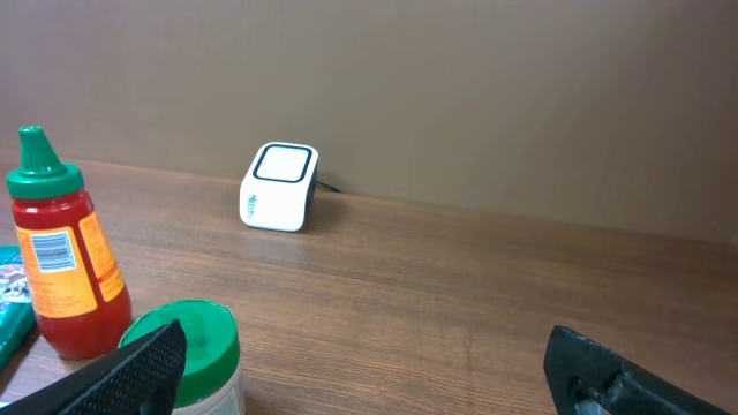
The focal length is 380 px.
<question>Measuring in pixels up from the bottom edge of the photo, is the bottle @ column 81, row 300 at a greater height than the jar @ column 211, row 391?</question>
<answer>yes</answer>
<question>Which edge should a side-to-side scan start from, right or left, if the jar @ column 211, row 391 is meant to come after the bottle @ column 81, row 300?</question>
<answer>left</answer>
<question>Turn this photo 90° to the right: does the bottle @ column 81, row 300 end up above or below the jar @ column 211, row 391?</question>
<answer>above</answer>
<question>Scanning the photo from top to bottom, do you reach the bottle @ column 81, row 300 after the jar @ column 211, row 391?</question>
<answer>no</answer>
